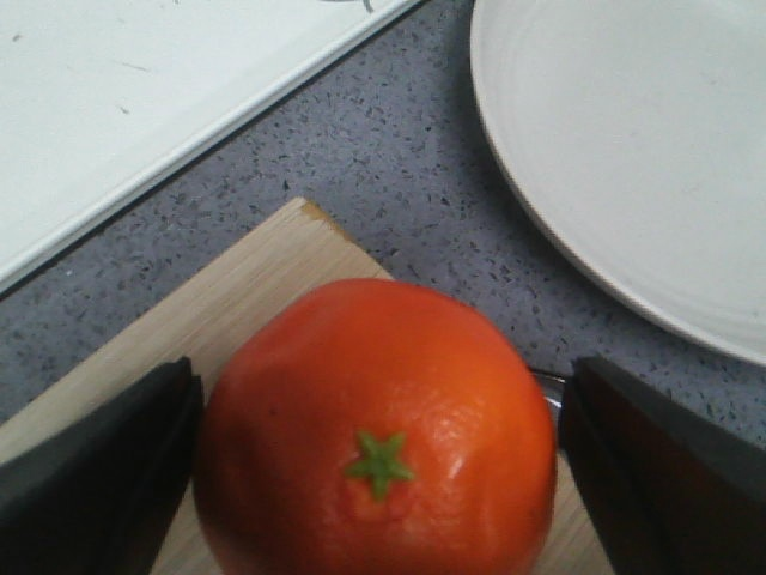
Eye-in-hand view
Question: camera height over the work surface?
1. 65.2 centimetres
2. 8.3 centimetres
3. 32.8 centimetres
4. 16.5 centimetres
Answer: 4

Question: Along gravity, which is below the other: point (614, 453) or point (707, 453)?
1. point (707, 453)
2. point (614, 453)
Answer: 2

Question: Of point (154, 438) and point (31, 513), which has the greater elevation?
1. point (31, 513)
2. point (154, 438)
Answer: 1

